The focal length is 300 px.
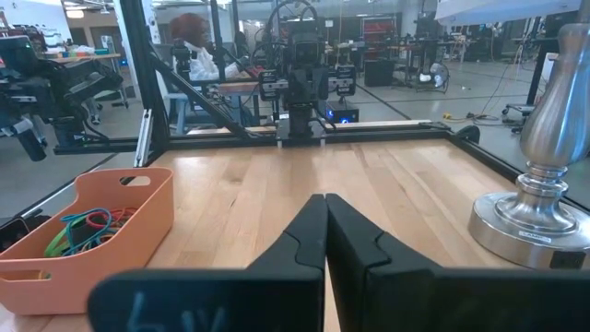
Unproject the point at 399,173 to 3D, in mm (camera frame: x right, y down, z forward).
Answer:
(204, 13, 577)

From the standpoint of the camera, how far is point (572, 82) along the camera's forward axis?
0.986 ft

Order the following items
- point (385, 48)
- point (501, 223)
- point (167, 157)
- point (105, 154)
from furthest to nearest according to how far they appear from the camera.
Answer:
point (385, 48) > point (105, 154) > point (167, 157) > point (501, 223)

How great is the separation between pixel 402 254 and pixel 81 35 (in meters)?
5.017

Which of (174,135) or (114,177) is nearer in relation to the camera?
(114,177)

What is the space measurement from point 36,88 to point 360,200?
742 mm

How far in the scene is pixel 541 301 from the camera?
3.5 cm

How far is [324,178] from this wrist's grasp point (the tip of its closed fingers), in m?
0.467

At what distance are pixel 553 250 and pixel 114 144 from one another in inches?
34.62

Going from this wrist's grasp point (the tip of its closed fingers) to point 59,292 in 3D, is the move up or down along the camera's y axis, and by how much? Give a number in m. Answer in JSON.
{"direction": "down", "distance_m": 0.099}

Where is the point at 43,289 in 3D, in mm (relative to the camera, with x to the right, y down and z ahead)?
(-230, 113, 275)

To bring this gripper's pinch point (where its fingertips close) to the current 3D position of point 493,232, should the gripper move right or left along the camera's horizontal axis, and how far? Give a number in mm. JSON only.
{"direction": "right", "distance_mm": 224}

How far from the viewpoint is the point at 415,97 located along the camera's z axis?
3.986m

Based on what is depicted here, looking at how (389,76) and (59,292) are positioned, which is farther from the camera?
(389,76)

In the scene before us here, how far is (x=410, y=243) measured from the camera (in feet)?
1.239

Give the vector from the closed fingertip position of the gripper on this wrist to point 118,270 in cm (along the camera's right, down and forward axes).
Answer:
(-18.5, 8.5, 18.8)

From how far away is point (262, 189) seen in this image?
537 millimetres

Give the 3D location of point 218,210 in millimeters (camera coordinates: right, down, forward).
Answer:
(-118, 69, 476)

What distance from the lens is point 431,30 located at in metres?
4.076

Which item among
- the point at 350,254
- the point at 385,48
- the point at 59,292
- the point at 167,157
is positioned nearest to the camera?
the point at 350,254

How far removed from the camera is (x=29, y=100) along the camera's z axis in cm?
66.2

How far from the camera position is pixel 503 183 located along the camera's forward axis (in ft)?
1.693

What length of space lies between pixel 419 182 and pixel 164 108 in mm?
605

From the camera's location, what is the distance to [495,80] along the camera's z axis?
413.8 cm

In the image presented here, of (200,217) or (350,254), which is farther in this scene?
(200,217)

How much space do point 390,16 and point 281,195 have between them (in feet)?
13.986

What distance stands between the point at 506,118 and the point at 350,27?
220.0 cm
